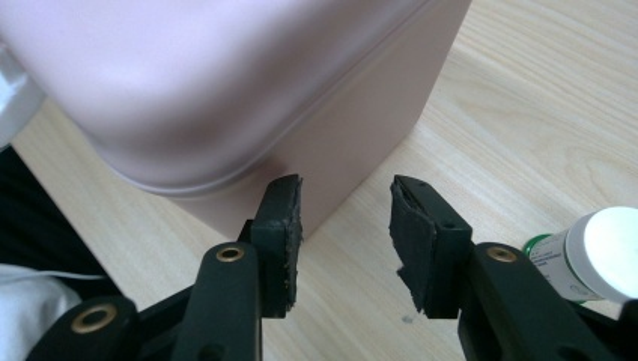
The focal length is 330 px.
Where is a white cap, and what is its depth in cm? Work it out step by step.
Position in the image: (601, 242)
Edge pixels: (601, 211), (601, 295)
Apparent size = 295 - 211 = 84 px
Physical size ≈ 3.5 cm
Distance = focal length × physical size / apparent size = 330 × 3.5 / 84 = 13.8 cm
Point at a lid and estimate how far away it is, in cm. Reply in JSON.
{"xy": [184, 80], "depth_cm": 6.1}
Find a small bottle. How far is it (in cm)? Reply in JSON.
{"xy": [583, 257], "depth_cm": 13.8}
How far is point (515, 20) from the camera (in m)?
0.26
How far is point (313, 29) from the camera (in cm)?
7.1
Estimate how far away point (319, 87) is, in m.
0.08
